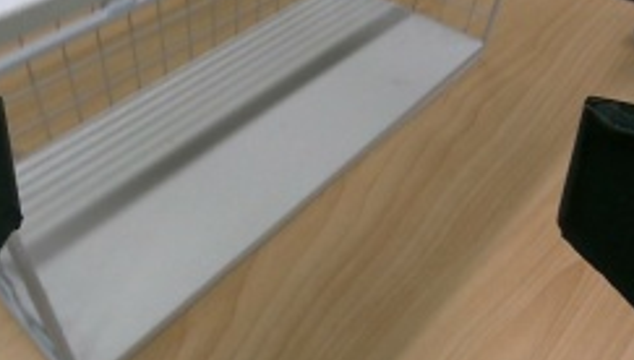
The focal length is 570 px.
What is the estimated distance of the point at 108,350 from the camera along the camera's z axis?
277 mm

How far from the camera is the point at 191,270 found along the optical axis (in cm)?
31.2

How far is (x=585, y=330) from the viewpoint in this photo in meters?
0.329

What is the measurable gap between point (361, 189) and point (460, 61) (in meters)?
0.155

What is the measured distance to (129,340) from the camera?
0.282 metres

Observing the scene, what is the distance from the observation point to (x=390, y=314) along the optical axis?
0.323 m

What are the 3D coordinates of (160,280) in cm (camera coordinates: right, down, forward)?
(-8.5, 5.4, 30.5)

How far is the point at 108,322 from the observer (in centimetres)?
28.6

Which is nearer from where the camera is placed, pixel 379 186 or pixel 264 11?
pixel 379 186

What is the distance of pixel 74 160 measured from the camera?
0.352 metres

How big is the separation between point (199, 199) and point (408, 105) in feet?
0.559

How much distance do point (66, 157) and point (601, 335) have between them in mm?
328

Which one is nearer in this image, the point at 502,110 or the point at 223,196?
the point at 223,196

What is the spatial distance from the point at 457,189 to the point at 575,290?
3.49 inches

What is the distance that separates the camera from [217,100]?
1.323ft

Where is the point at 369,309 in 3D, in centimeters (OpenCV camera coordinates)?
(2.7, 7.0, 32.4)

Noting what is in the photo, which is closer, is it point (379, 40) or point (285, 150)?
point (285, 150)

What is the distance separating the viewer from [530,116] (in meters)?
0.446

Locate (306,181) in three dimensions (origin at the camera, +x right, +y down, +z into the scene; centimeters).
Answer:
(-0.8, 0.0, 36.2)

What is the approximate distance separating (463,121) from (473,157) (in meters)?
0.037

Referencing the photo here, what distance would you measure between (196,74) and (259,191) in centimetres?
12.4
